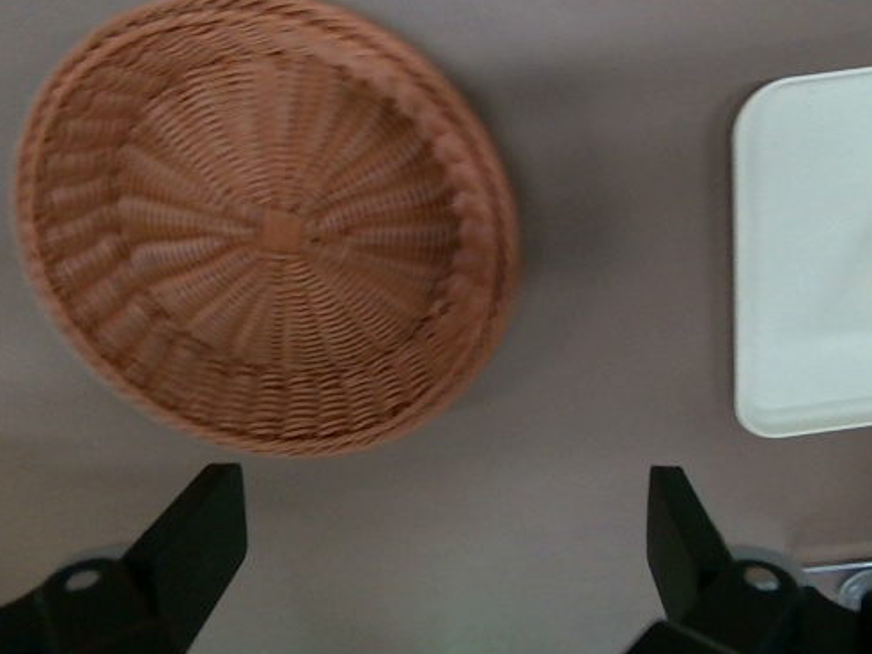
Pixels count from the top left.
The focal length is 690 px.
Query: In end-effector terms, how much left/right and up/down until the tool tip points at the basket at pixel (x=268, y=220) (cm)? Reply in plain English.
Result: It needs 13.7 centimeters to the left and 2.8 centimeters up.
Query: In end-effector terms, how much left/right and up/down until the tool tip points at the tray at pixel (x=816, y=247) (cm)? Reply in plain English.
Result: It needs 22.6 centimeters to the right and 0.8 centimeters up.
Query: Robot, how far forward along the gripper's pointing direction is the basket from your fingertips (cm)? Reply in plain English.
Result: 28.7 centimeters from the fingertips.
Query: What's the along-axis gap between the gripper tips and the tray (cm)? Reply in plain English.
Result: The tray: 30.4 centimeters.
